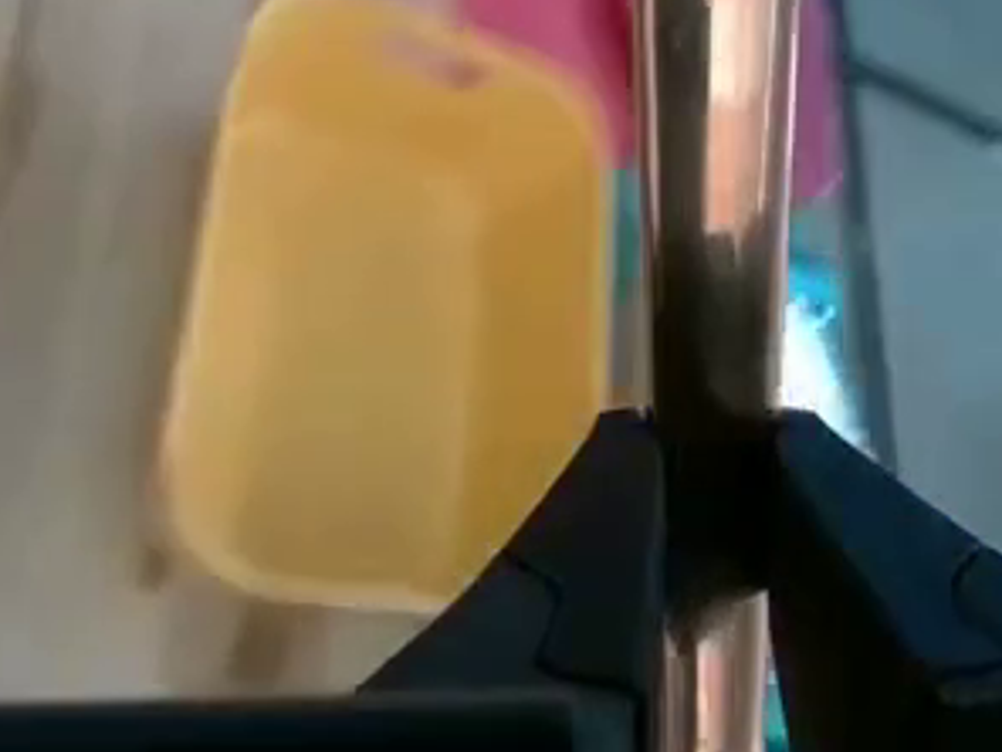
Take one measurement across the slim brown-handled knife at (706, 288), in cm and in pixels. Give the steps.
Actual size ≈ 1.2 cm
Opposite edges: (652, 288), (784, 290)
Size in pixels = √((784 − 652)² + (290 − 288)²) = 132 px
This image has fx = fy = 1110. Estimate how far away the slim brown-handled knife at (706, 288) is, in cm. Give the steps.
Distance = focal length × actual size / size in pixels = 1110 × 1.2 / 132 = 10.1 cm
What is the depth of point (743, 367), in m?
0.10
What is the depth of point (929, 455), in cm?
201.8
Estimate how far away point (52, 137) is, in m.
0.38
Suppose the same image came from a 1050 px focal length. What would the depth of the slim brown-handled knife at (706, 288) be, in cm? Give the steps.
Distance = focal length × actual size / size in pixels = 1050 × 1.2 / 132 = 9.5 cm
